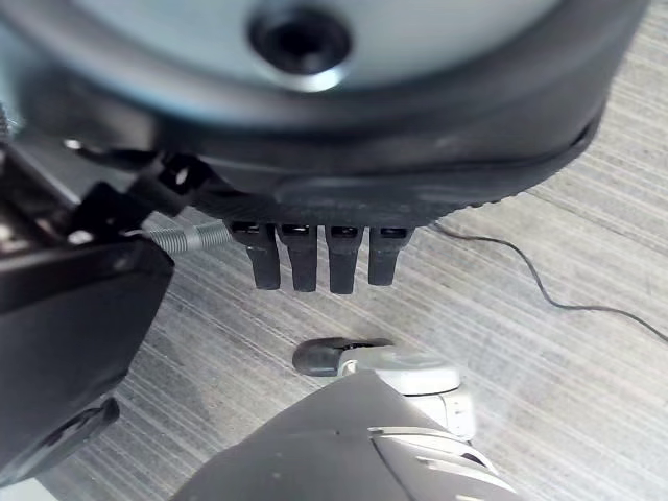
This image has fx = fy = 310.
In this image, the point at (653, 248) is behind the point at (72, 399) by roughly 44 cm.
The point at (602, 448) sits 50 cm from the camera.
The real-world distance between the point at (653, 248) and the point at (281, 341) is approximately 66 cm.
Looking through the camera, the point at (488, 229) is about 56 cm away.
